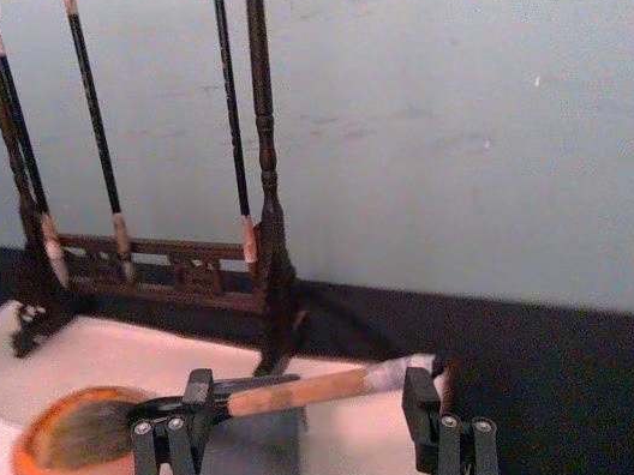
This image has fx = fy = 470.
> Is the distance from the camera to the surface at 65,144 greater than the distance to the surface at 624,312?
A. No
B. Yes
B.
> If I'm looking through this camera, how far away is the surface at 617,338?
A. 68.1 cm
B. 40.1 cm
B.
> When you look at this photo, can you tell me which of the two, the surface at 49,62 or the surface at 551,278, is positioned farther away from the camera that took it?
A. the surface at 551,278
B. the surface at 49,62
B.
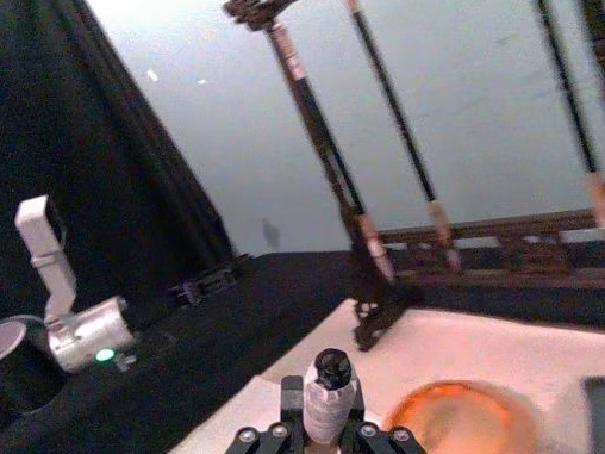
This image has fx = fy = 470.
> Is the distance from the camera to the surface at 541,64 greater than the distance to the surface at 511,161?
A. Yes
B. No
B.
> If I'm looking through this camera, how far away is the surface at 85,349?
A. 21.8 cm
B. 46.1 cm
C. 10.3 cm
D. 97.7 cm
B.
> When you look at this photo, can you tell me which of the two, the surface at 31,400 or the surface at 444,140, is positioned farther away from the camera that took it?
A. the surface at 444,140
B. the surface at 31,400
A.
